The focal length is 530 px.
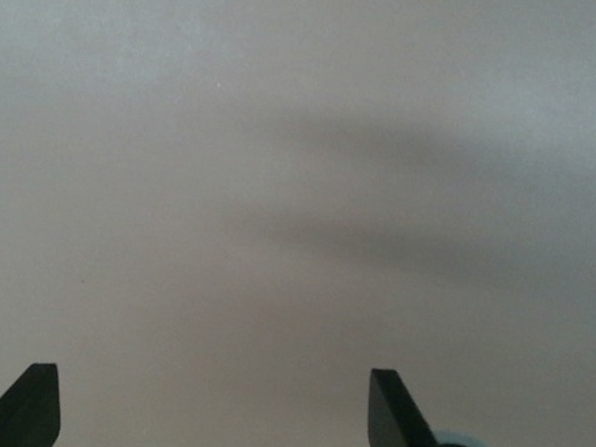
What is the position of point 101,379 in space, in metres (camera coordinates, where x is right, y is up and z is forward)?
(-0.224, -0.178, 0.588)

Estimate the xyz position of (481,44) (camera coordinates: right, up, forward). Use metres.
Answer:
(0.178, 0.176, 0.525)

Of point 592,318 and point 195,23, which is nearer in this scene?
point 195,23

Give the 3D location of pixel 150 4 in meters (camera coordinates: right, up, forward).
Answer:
(-0.144, 0.214, 0.494)

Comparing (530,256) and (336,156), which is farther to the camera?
(530,256)

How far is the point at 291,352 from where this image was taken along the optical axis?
0.592m

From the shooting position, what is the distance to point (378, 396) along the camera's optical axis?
0.144 meters

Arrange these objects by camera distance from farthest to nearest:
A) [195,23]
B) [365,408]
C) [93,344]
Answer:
[365,408]
[93,344]
[195,23]

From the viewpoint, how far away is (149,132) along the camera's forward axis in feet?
1.720

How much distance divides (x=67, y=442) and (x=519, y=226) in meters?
0.563

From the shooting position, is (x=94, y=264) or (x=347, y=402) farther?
(x=347, y=402)

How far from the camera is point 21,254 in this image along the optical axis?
0.547 metres

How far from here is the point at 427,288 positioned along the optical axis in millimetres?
583

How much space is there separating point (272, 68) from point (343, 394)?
0.366 m

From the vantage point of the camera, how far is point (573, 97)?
543 mm

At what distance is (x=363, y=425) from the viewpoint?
24.36 inches

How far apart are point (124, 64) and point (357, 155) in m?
0.252

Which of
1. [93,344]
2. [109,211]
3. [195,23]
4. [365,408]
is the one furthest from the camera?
[365,408]

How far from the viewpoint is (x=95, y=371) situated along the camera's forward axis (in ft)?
1.918

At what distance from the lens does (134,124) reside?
0.521 m

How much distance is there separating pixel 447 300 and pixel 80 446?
45.2 cm

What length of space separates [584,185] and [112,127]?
488 mm

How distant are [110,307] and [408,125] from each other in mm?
371
